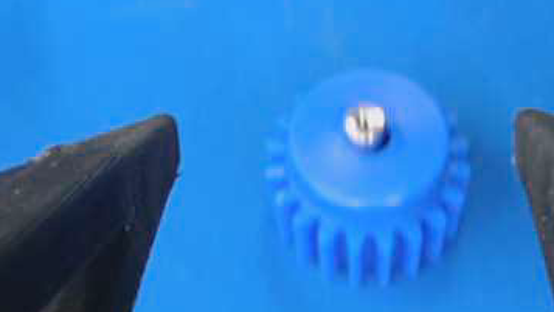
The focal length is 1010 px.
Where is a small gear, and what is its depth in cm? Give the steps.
Location: (367, 171)
Opposite edges: (298, 255), (438, 105)
Apparent size = sqrt((438 - 298)^2 + (255 - 105)^2) = 205 px
True size: about 6.4 cm
Distance = focal length * true size / apparent size = 1010 * 6.4 / 205 = 31.5 cm
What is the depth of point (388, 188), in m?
0.29
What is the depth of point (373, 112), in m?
0.30
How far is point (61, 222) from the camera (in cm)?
10.5
